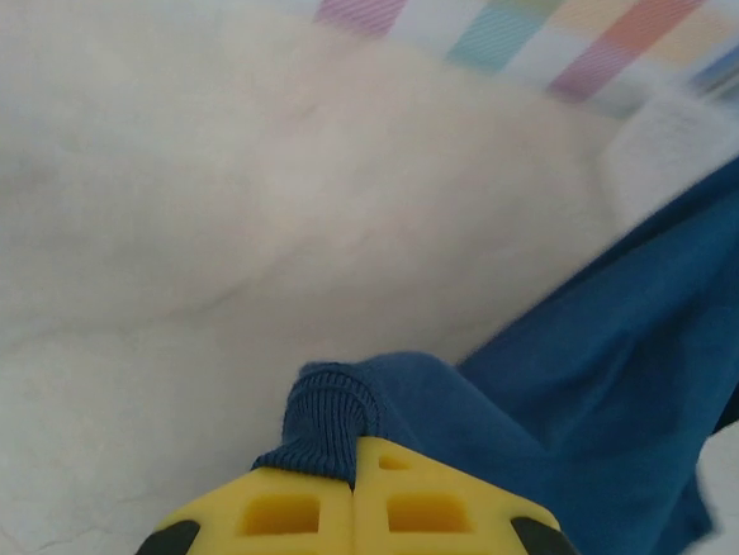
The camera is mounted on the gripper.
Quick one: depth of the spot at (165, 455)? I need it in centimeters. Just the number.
30.3
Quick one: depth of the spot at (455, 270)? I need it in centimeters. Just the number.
47.9
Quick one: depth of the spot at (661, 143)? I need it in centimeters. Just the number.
70.9
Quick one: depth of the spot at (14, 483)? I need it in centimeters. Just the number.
26.2
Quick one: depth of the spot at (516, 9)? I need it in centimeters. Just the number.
57.0
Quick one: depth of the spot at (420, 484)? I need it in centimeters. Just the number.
7.2
